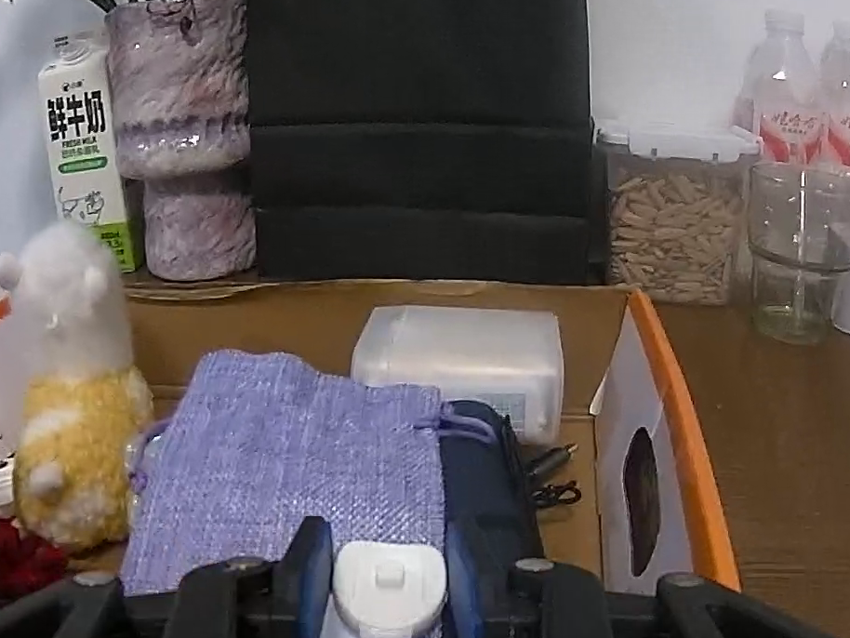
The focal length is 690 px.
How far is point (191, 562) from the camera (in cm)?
18.9
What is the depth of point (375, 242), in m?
0.51
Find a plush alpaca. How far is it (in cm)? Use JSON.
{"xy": [86, 392], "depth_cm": 26.6}
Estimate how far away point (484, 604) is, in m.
0.09
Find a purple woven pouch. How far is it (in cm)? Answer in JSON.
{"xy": [272, 443], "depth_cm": 22.0}
